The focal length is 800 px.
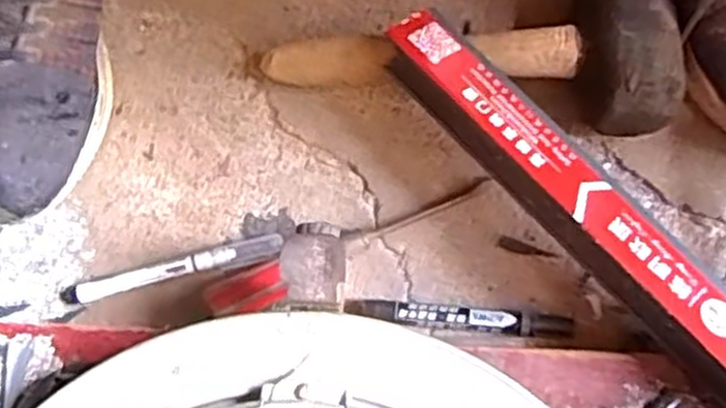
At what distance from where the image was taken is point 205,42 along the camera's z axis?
0.556 m

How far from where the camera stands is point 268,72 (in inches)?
20.90

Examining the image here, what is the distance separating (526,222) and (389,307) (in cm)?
10.6

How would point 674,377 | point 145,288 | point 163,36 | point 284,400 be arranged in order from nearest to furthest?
point 284,400 → point 674,377 → point 145,288 → point 163,36

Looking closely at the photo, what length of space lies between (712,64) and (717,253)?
12.1cm

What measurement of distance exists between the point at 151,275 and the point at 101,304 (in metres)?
0.036

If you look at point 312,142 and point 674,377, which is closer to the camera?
point 674,377

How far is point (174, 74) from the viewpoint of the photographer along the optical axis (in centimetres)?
55.0

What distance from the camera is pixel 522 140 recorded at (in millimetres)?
469

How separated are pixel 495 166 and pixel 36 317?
29.9cm

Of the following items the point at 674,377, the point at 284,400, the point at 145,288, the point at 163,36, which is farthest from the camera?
the point at 163,36

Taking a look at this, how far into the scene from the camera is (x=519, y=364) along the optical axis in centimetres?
45.2

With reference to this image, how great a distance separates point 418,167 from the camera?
526 mm

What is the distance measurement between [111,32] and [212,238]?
17.1 cm

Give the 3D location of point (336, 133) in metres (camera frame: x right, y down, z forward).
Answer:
(-0.018, -0.047, 0.535)

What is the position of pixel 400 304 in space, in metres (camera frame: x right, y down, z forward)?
(0.023, 0.061, 0.482)

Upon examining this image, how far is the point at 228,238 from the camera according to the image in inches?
20.10

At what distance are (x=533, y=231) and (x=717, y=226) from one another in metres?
0.118

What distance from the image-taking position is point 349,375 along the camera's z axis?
39.4 centimetres

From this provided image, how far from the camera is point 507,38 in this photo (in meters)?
0.511

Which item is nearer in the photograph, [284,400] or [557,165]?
[284,400]

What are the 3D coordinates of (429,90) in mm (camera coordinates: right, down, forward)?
(42, -72, 508)

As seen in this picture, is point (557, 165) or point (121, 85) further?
point (121, 85)
